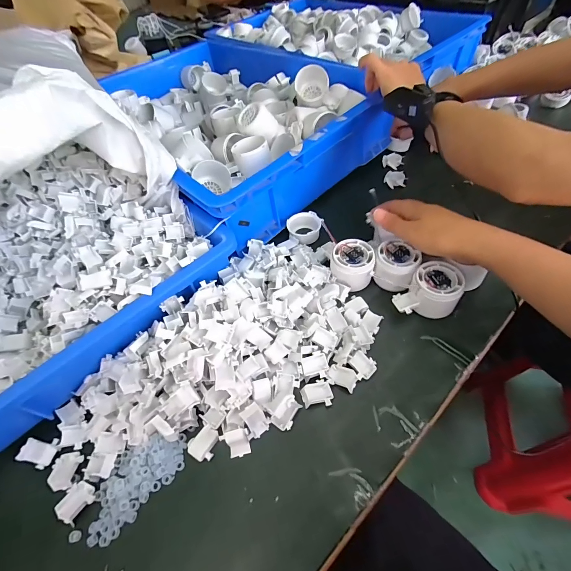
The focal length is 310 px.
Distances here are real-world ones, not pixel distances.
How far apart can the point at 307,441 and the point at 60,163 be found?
485 mm

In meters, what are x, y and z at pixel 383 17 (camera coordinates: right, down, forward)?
(0.248, -0.679, 0.791)

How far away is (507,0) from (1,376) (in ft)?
4.012

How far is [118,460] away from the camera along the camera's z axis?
1.077 ft

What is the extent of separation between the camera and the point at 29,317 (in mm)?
406

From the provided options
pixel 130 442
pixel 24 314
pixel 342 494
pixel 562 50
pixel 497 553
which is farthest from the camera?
pixel 497 553

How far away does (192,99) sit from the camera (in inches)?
29.66

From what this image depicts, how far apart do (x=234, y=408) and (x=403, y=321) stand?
0.231 meters

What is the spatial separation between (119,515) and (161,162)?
0.390 meters

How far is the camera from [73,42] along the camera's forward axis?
2.117ft

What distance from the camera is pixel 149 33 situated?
45.17 inches

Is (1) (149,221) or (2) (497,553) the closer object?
(1) (149,221)

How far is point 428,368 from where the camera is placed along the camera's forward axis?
14.35 inches

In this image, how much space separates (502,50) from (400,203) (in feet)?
2.559

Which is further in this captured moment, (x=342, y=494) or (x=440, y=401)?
(x=440, y=401)

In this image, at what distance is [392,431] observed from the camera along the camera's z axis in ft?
1.068

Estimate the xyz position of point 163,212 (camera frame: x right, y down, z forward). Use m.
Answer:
(-0.190, -0.114, 0.486)

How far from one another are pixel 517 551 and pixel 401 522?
28.63 inches

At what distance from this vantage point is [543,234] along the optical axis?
1.672 ft

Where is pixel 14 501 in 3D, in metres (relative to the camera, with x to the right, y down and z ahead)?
(-0.391, 0.311, 0.449)

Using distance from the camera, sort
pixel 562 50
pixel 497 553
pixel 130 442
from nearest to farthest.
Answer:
pixel 130 442, pixel 562 50, pixel 497 553

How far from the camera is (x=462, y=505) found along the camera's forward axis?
2.921 feet

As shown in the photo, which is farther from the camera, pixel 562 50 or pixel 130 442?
pixel 562 50
